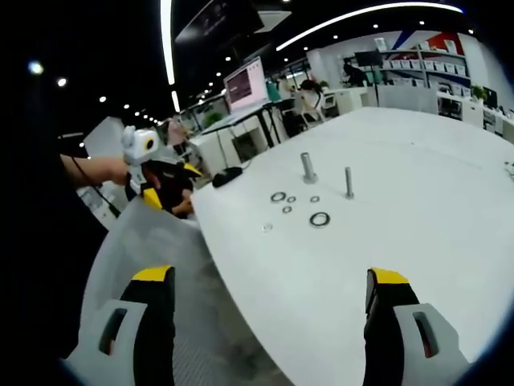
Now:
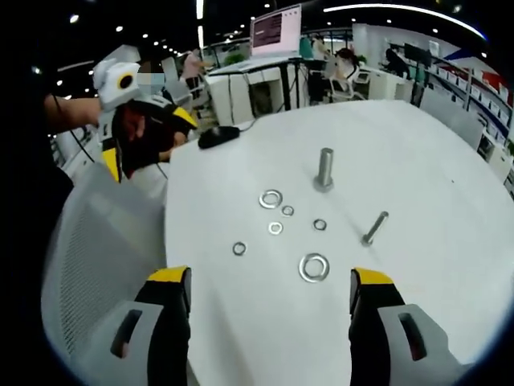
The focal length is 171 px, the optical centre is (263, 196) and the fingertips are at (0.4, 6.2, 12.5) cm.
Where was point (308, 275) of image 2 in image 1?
[316, 224]
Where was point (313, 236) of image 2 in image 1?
[312, 206]
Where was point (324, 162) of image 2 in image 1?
[305, 162]
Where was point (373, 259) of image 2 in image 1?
[357, 204]
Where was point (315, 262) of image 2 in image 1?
[318, 217]
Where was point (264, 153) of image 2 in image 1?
[265, 176]
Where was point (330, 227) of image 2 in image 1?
[322, 198]
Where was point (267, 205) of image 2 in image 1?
[276, 201]
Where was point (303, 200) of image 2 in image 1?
[300, 190]
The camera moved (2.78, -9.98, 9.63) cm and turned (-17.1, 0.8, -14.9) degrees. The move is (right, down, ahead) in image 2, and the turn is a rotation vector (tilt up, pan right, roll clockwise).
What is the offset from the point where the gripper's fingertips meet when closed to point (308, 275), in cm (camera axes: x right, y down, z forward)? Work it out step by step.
Same point in image 1: (316, 224)
Lens distortion: small
Without the rotation = (316, 224) rotated by (17.1, -0.8, 14.9) degrees = (310, 185)
Disparity in y = 185 − 275 = -90 px
Pixels from centre = 185 − 196 = -11 px
Depth = (focal length × move down − pixels from centre × move ahead) / disparity = (171 × (-9.98) − (-11) × 9.63) / (-90) = (-1706.58 − (-105.93)) / (-90) = -1600.65 / (-90) = 17.8 cm
Right of the camera ≈ 5.2 cm
Down from the camera ≈ 9.1 cm
From the fingertips = (right, down, depth) − fingertips = (5.2, 9.1, 17.8) − (0.4, 6.2, 12.5) = (4.8, 2.9, 5.3) cm
Is that point where the fingertips would close? no
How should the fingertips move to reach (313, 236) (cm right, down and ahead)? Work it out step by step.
Same point in image 1: (312, 206)
Lens distortion: small
Without the rotation = (312, 206) rotated by (17.1, -0.8, 14.9) degrees = (313, 167)
Disparity in y = 167 − 236 = -69 px
Pixels from centre = 167 − 196 = -29 px
Depth = (focal length × move down − pixels from centre × move ahead) / disparity = (171 × (-9.98) − (-29) × 9.63) / (-69) = (-1706.58 − (-279.27)) / (-69) = -1427.31 / (-69) = 20.7 cm
Right of the camera ≈ 6.4 cm
Down from the camera ≈ 5.1 cm
From the fingertips = (right, down, depth) − fingertips = (6.4, 5.1, 20.7) − (0.4, 6.2, 12.5) = (6.0, -1.1, 8.2) cm
Is that point where the fingertips would close? no
